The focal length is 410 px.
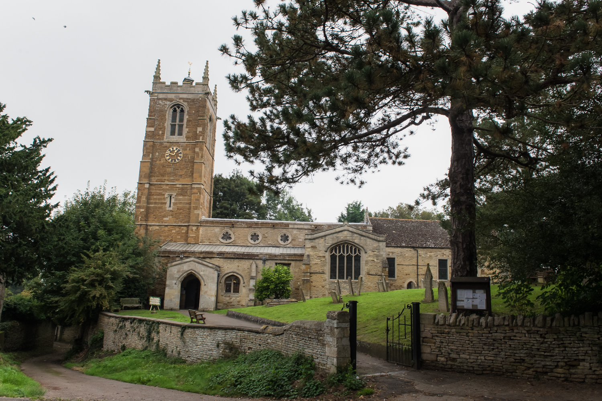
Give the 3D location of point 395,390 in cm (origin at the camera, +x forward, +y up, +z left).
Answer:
(752, -350, -173)

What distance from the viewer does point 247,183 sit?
47500 mm

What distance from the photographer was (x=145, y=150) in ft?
110

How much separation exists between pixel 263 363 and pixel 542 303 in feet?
22.3

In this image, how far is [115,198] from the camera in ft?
85.4

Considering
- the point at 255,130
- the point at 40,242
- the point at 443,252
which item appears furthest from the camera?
the point at 443,252

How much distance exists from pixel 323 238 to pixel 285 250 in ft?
13.2

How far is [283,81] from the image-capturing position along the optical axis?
11000 millimetres

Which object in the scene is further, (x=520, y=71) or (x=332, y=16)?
(x=332, y=16)

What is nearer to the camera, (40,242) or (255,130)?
(255,130)

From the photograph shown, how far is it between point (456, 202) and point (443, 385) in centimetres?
441

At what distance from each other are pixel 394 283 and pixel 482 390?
75.8 feet

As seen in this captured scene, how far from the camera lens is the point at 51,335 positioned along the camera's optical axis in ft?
89.4

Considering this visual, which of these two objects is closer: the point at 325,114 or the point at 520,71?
the point at 520,71

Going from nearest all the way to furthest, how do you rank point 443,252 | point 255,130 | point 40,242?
1. point 255,130
2. point 40,242
3. point 443,252

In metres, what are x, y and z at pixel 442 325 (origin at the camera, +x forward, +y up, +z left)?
(8.91, -2.72, -3.07)

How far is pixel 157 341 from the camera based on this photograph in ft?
49.5

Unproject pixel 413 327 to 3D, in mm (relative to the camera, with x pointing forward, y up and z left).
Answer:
(9102, -2814, -2507)

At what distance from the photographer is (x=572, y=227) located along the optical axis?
729 cm

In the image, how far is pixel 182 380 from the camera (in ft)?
37.8

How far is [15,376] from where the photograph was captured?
464 inches

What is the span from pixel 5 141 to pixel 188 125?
18444mm

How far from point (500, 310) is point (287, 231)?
22196 mm
